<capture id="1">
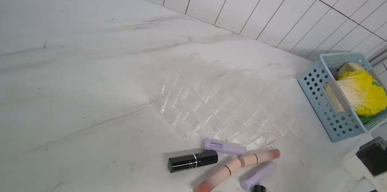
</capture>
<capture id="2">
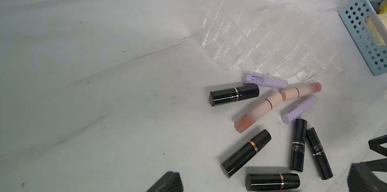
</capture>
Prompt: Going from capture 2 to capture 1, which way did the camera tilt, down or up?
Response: Up.

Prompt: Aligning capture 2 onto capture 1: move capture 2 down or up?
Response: Down.

